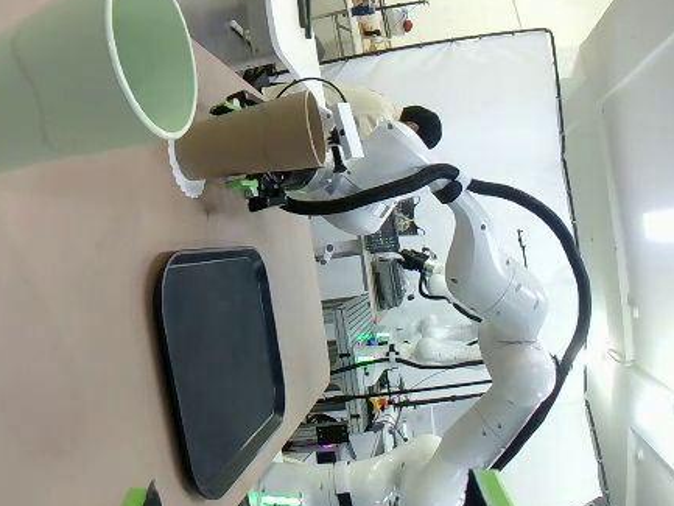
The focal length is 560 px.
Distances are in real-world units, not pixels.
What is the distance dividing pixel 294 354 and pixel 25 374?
690 millimetres

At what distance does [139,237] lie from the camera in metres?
0.507

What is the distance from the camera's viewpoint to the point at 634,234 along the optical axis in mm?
3550

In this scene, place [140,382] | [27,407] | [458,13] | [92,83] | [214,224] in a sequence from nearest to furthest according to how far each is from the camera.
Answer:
1. [92,83]
2. [27,407]
3. [140,382]
4. [214,224]
5. [458,13]

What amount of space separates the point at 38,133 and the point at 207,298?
0.423 metres

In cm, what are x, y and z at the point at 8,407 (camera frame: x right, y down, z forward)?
(-20.4, 9.2, 30.0)

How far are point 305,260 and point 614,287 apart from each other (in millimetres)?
3483

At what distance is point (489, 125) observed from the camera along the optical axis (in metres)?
3.556

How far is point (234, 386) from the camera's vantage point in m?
0.670

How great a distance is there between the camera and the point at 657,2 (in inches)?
108.74

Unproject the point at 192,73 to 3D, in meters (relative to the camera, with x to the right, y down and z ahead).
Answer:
(-0.072, -0.091, 0.268)

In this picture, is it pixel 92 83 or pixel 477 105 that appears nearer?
pixel 92 83

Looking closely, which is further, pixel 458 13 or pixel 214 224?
pixel 458 13

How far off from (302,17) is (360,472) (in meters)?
1.340

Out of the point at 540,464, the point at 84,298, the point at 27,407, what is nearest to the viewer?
the point at 27,407

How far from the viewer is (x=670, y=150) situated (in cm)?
293.7

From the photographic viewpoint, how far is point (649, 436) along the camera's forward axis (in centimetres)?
333.4

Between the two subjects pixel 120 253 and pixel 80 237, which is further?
pixel 120 253

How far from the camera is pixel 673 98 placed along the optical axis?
2817mm

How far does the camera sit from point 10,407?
0.990 ft

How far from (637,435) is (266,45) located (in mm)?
3705

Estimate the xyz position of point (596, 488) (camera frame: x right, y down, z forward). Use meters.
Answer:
(1.755, 1.535, 3.270)

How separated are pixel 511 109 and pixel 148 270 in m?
3.425
